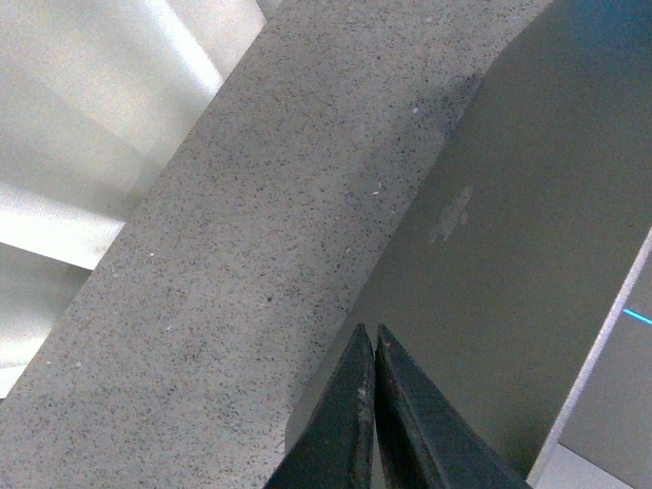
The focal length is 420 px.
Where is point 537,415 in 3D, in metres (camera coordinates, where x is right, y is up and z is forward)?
(0.047, -0.038, 0.091)

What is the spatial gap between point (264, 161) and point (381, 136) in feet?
0.32

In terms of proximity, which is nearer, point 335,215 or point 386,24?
point 335,215

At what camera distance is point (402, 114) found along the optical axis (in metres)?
0.33

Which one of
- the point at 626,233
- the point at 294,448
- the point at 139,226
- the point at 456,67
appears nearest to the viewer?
the point at 294,448

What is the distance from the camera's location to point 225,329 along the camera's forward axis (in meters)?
0.32

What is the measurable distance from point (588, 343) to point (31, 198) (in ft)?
1.07

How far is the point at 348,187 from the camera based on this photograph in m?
0.32

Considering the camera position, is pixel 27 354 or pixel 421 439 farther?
pixel 27 354

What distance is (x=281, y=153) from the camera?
34.8 cm

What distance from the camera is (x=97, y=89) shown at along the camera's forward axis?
0.32 metres

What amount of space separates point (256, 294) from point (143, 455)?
0.470ft

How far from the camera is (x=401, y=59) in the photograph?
0.34 m

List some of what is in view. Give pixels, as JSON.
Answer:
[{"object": "apple logo", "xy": [454, 216]}]

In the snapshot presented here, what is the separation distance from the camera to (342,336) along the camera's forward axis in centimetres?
27.7

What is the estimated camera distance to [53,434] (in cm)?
32.9

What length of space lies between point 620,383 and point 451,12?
0.974 feet

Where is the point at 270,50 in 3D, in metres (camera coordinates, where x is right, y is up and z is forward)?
(-0.051, 0.178, 0.385)
